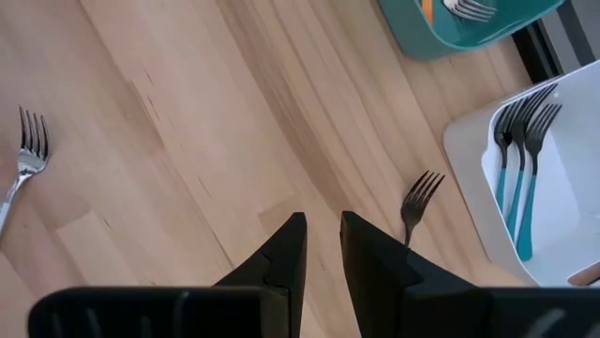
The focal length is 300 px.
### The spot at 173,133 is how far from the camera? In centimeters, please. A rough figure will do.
30 centimeters

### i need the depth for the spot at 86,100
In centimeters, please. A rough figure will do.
29 centimeters

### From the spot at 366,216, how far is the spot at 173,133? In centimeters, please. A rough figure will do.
22 centimeters

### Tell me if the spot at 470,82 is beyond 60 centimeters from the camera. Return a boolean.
False

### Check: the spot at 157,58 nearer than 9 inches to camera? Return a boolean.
False

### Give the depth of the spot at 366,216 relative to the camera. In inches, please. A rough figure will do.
13 inches

